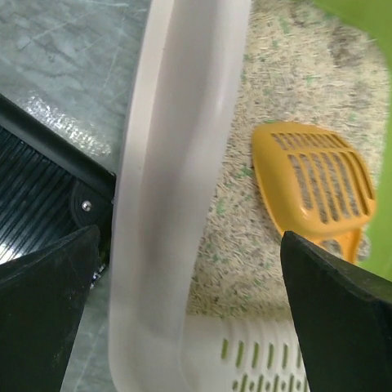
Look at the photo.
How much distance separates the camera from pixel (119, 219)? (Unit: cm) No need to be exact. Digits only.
18
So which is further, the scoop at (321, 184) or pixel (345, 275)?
scoop at (321, 184)
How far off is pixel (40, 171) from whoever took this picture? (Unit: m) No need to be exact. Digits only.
0.19
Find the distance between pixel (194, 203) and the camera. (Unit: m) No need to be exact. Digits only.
0.15
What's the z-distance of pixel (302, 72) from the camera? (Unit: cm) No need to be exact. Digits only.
28
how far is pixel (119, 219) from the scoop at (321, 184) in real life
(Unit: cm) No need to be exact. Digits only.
15
